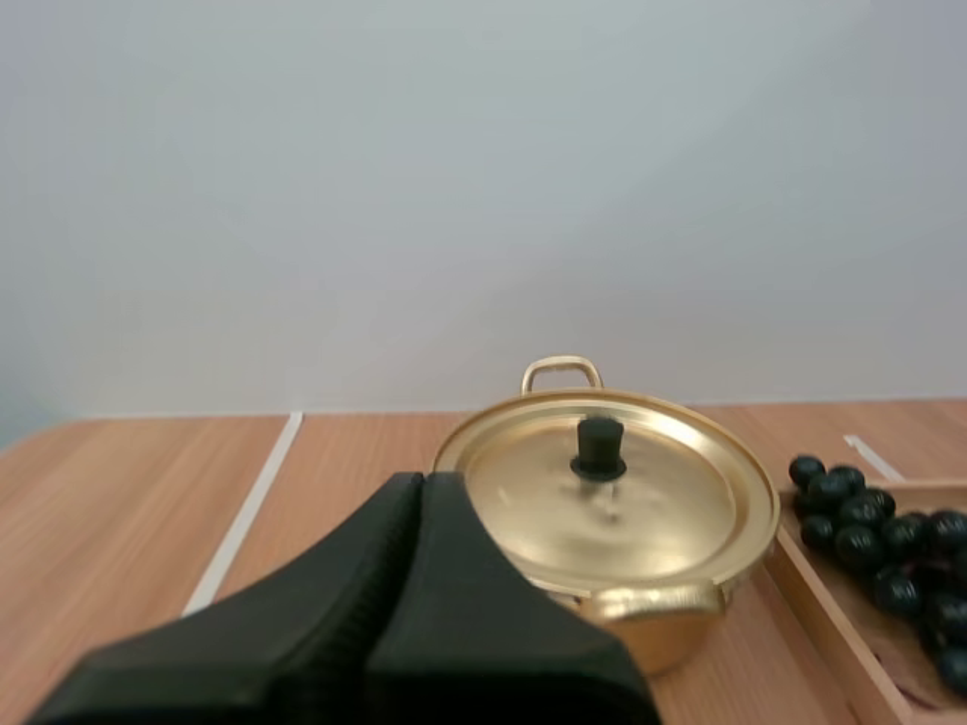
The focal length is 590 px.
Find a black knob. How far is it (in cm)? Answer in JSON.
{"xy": [599, 461], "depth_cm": 28.4}
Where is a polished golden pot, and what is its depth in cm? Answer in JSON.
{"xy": [639, 517], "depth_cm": 26.2}
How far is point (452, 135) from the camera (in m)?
0.418
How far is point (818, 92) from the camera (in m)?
0.415
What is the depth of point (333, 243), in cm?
44.7
